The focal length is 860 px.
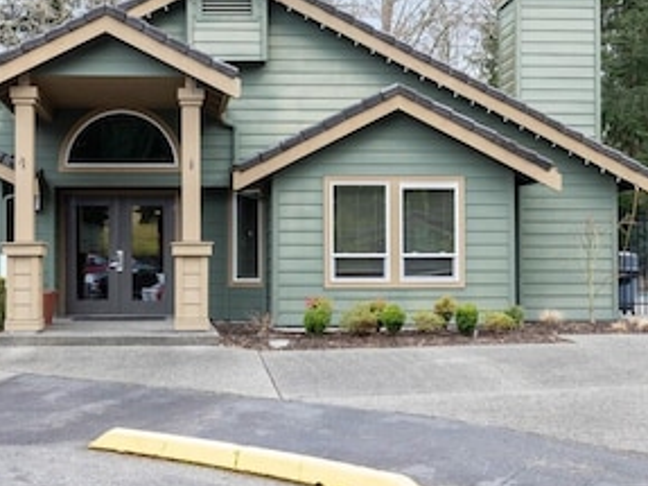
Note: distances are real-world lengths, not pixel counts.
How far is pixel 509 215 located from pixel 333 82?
4036mm

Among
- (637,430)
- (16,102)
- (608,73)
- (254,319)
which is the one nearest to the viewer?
(637,430)

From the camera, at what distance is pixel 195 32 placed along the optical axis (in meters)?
15.3

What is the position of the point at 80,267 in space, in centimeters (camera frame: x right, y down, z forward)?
(-438, 45, 1508)

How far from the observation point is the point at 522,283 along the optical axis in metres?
15.7

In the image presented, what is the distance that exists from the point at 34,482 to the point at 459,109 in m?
11.5

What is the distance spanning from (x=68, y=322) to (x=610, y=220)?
9.66m

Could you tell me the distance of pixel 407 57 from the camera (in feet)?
51.9

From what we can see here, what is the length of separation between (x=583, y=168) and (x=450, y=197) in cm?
306

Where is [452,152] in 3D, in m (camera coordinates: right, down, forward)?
(2.05, -1.47, 14.24)

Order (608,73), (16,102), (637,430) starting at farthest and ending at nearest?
(608,73) → (16,102) → (637,430)

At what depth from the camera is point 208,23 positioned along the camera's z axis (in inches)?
602

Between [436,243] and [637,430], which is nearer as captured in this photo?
[637,430]

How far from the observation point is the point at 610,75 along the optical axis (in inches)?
1224

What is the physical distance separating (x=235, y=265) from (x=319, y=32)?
453 centimetres

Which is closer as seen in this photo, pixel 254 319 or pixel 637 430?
pixel 637 430

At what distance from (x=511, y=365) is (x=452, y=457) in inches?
176

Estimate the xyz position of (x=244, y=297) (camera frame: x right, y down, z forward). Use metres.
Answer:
(-1.44, 0.98, 15.47)

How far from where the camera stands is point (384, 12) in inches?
1114

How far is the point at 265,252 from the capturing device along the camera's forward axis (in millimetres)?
15235

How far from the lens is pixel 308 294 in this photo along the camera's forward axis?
13.9 meters

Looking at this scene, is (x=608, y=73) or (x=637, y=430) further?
(x=608, y=73)

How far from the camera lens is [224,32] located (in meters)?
15.3
